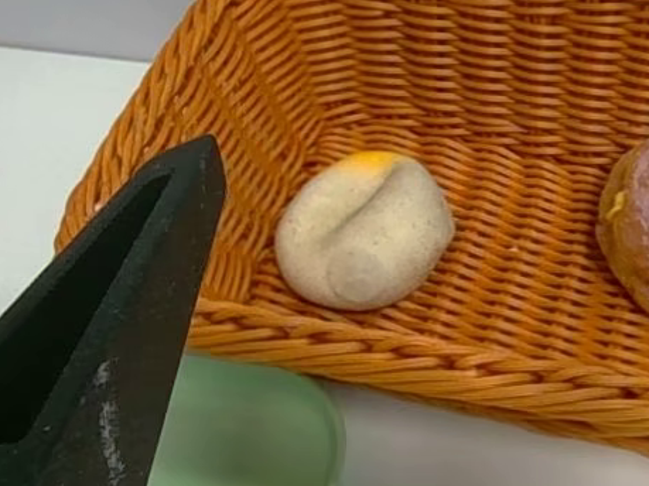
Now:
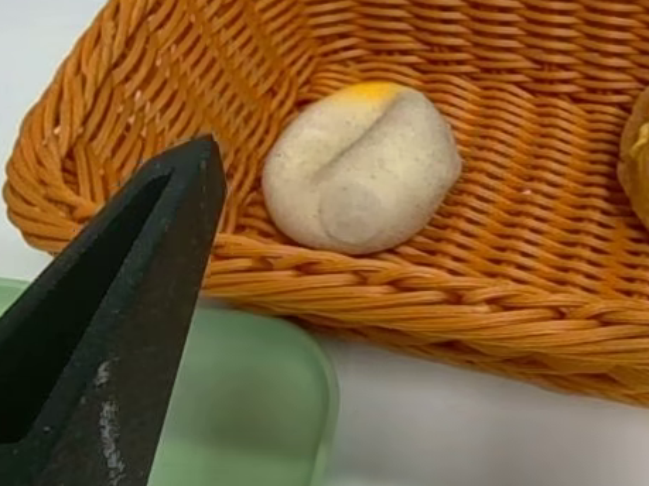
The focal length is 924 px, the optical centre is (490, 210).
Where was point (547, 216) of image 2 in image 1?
[533, 272]
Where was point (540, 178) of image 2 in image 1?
[526, 236]
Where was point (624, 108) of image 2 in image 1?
[603, 169]
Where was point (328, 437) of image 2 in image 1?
[337, 476]
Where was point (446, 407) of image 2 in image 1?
[441, 447]
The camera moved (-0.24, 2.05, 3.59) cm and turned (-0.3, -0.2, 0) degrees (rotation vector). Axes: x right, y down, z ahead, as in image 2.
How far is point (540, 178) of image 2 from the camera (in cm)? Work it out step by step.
In image 1: (526, 236)
Lens distortion: small
Without the rotation = (526, 236) rotated by (0.3, 0.2, 0) degrees = (529, 231)
Shift in y = 231 - 178 = 53 px
Pixels from centre = 231 - 210 = 21 px
Depth = (focal length * move down - pixels from centre * move ahead) / shift = (924 * 2.05 - 21 * 3.59) / 53 = (1894.2 - 75.39) / 53 = 1818.81 / 53 = 34.3 cm
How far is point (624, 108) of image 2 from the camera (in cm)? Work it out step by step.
In image 1: (603, 169)
Lens distortion: small
Without the rotation = (603, 169) rotated by (0.3, 0.2, 0) degrees = (606, 164)
Shift in y = 164 - 108 = 56 px
Pixels from centre = 164 - 210 = -46 px
Depth = (focal length * move down - pixels from centre * move ahead) / shift = (924 * 2.05 - (-46) * 3.59) / 56 = (1894.2 - (-165.14)) / 56 = 2059.34 / 56 = 36.8 cm
